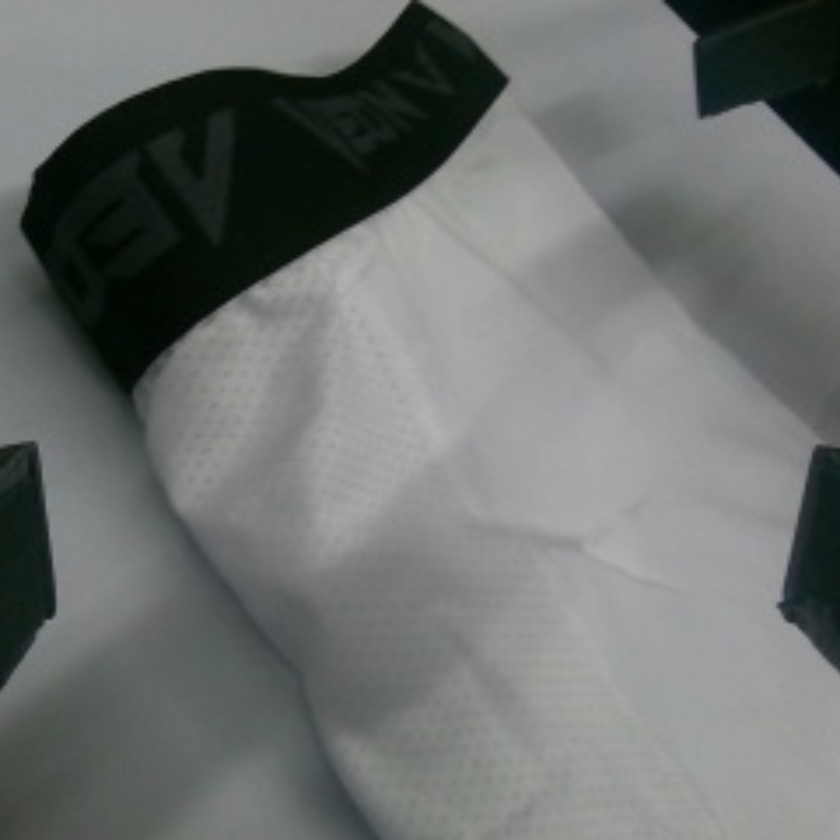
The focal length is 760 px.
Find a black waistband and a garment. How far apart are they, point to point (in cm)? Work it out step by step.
Black waistband: at (218, 173), depth: about 12.5 cm
Garment: at (481, 463), depth: about 15.9 cm
Offset in the image plane: about 7.0 cm
Depth offset = 15.9 - 12.5 = 3.4 cm
Straight-line distance = sqrt(offset in the image plane^2 + depth offset^2) = sqrt(7.0^2 + 3.4^2) = 7.8 cm
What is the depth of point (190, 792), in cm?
11.6
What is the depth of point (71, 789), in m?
0.110
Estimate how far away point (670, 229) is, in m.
0.274
